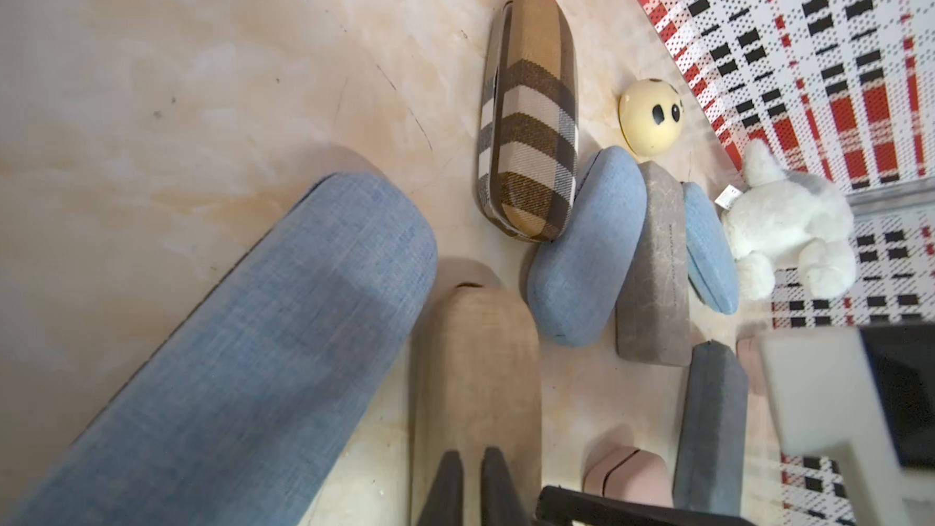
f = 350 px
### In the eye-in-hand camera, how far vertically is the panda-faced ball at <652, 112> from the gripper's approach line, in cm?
6.0 cm up

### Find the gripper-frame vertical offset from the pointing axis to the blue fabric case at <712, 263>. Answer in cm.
7.6 cm down

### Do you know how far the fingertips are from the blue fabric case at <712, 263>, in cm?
approx. 37.8 cm

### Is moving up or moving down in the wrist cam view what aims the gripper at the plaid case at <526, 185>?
up

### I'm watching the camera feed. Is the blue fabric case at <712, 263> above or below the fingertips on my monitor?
above

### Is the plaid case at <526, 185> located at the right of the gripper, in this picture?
yes

